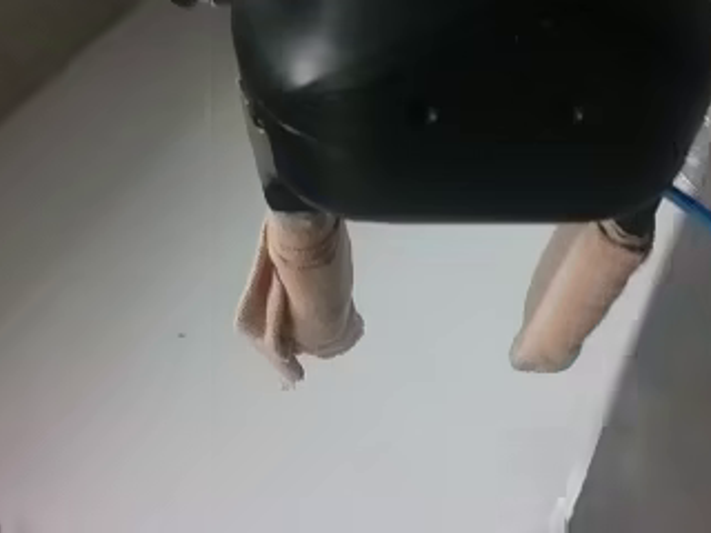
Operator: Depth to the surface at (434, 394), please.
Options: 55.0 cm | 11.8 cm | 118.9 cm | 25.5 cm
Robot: 25.5 cm
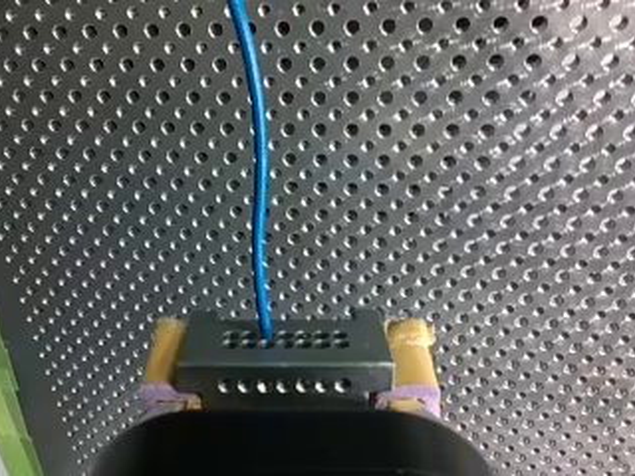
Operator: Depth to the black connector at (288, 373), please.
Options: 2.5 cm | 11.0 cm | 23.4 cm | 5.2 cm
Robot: 11.0 cm
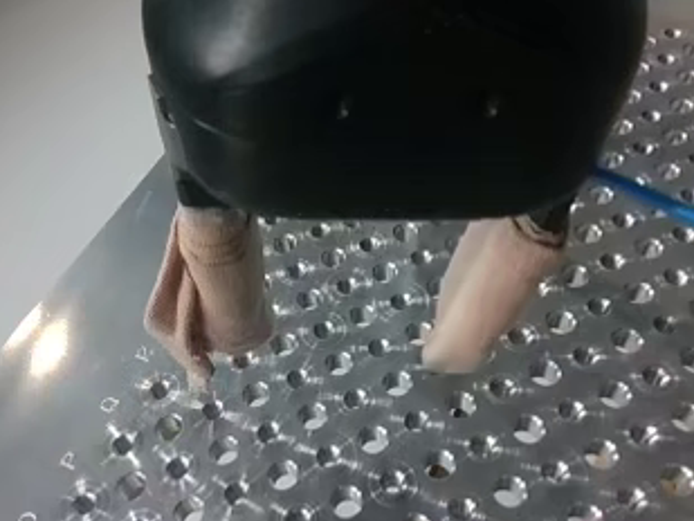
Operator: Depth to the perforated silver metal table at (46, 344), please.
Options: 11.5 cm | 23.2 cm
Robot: 23.2 cm
